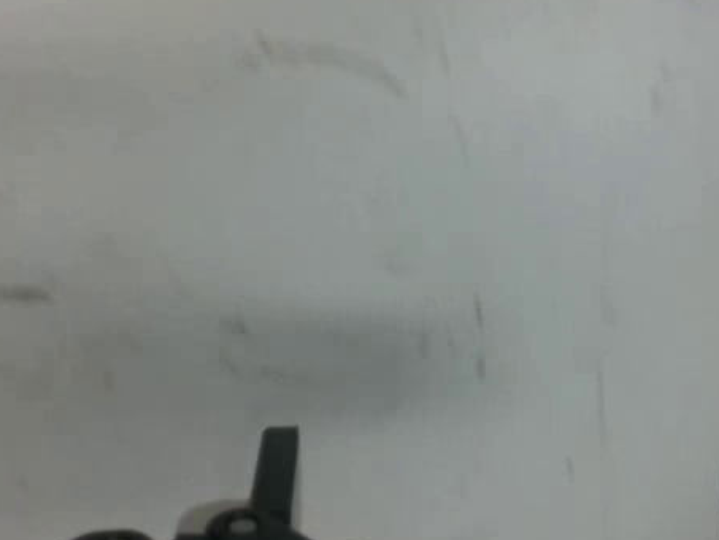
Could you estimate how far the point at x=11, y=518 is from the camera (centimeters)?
30 cm, roughly.
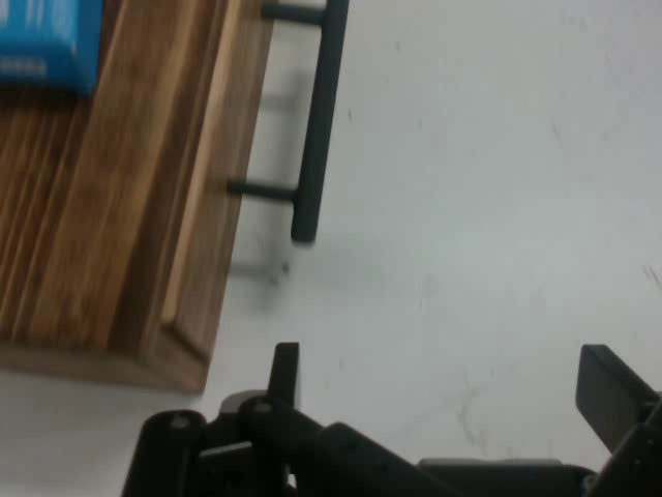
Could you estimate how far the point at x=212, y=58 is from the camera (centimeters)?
31 cm, roughly.
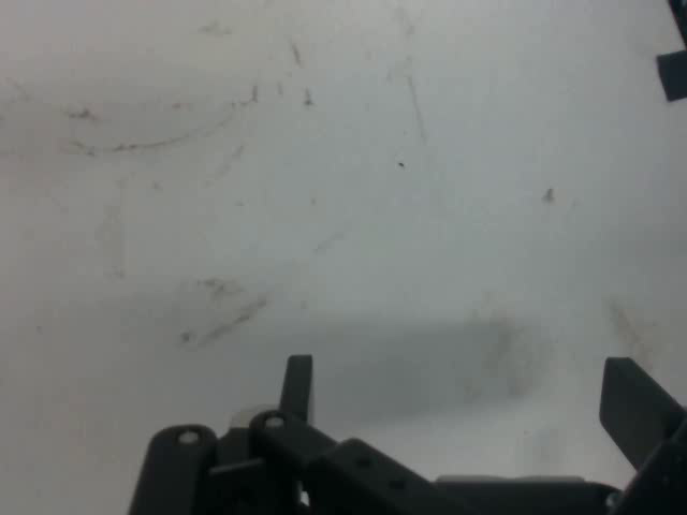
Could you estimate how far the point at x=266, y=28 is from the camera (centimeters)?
25 cm, roughly.
